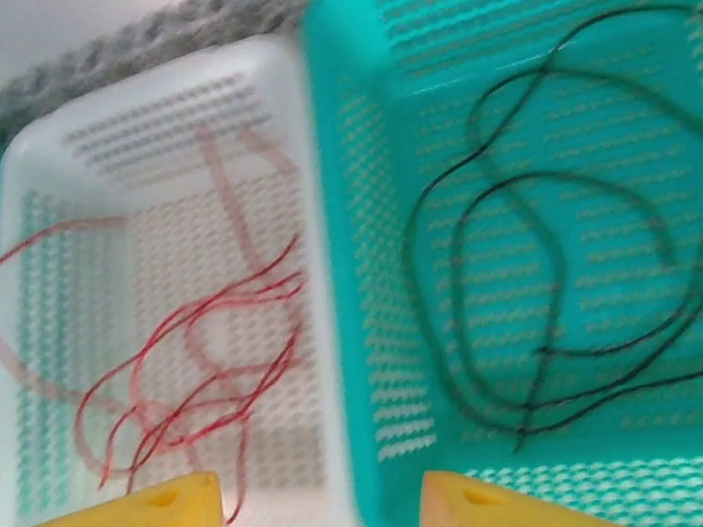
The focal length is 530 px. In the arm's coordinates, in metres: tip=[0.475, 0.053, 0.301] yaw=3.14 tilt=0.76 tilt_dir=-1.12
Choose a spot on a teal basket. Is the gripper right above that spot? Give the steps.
Teal basket: at (404, 49)
Spot straight below the gripper: (478, 437)
Offset right in the image ≈ -0.027 m
Offset up in the image ≈ 0.272 m
Image right, in the arm's axes = (cos(yaw), sin(yaw)) = (cos(3.14), sin(3.14)) = (-1.000, 0.002)
Image up, in the arm's axes = (-sin(yaw), cos(yaw)) = (-0.002, -1.000)
Move = offset right * image right + offset up * image up = -0.027 * (-1.000, 0.002) + 0.272 * (-0.002, -1.000) = (0.026, -0.272) m
New position = tip + move = (0.475, 0.053) + (0.026, -0.272) = (0.501, -0.219) m
Length of the move = sqrt(0.026^2 + (-0.272)^2) = 0.273 m
Lined up (within 0.02 m)? 0.273 >= 0.02, so no
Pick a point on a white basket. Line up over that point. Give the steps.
White basket: at (80, 300)
Spot straight below the gripper: (478, 437)
Offset right in the image ≈ -0.313 m
Offset up in the image ≈ 0.112 m
Image right, in the arm's axes = (cos(yaw), sin(yaw)) = (cos(3.14), sin(3.14)) = (-1.000, 0.002)
Image up, in the arm's axes = (-sin(yaw), cos(yaw)) = (-0.002, -1.000)
Move = offset right * image right + offset up * image up = -0.313 * (-1.000, 0.002) + 0.112 * (-0.002, -1.000) = (0.313, -0.113) m
New position = tip + move = (0.475, 0.053) + (0.313, -0.113) = (0.788, -0.060) m
Length of the move = sqrt(0.313^2 + (-0.113)^2) = 0.333 m
Already lined up (within 0.02 m)? 0.333 >= 0.02, so no
